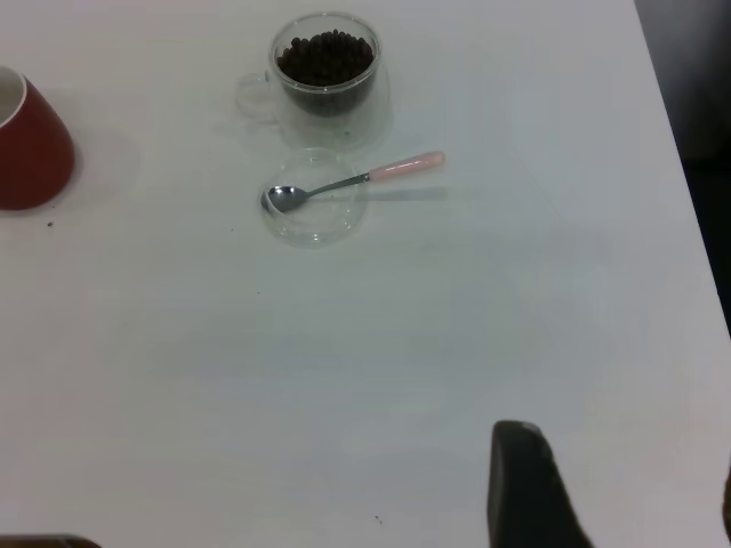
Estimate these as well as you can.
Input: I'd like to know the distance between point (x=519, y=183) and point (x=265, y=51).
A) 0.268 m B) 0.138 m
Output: A) 0.268 m
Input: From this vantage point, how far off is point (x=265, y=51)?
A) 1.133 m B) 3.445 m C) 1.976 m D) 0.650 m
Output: D) 0.650 m
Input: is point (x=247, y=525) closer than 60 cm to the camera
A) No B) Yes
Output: B) Yes
